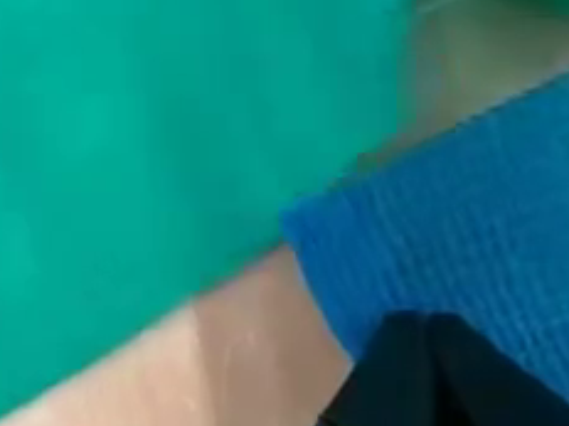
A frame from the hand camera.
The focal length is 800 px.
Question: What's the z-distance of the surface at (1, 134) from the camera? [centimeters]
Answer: The distance from the camera to the surface at (1, 134) is 11.7 cm.

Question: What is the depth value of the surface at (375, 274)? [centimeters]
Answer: The surface at (375, 274) appears at a camera distance of 10.4 cm.

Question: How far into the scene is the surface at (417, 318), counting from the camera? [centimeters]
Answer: From the viewpoint of this photo, the surface at (417, 318) is 9.9 cm away.

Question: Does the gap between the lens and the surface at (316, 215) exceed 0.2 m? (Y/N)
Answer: N

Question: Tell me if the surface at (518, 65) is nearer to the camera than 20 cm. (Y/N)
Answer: Y

